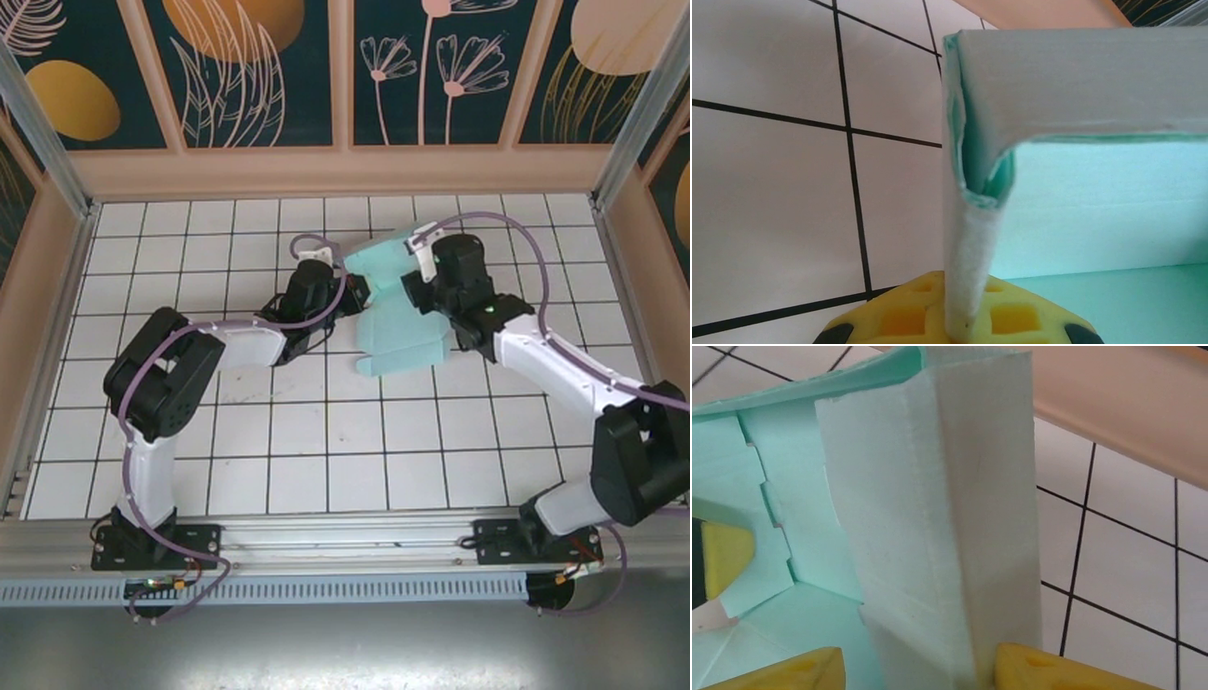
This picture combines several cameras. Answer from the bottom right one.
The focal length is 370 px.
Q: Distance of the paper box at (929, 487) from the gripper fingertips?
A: ~1.8 inches
